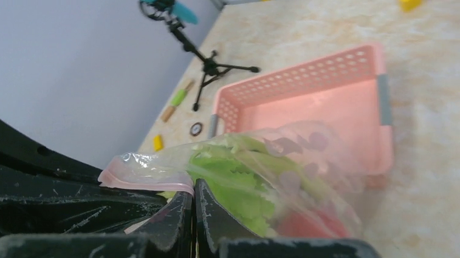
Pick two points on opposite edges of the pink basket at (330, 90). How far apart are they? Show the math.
Real size ~ 29.7 cm
Opposite edges: (212, 115), (391, 115)
Size in the image = 391 - 212 = 179 px
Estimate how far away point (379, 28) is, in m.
0.476
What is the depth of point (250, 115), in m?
0.586
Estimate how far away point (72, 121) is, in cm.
73.7
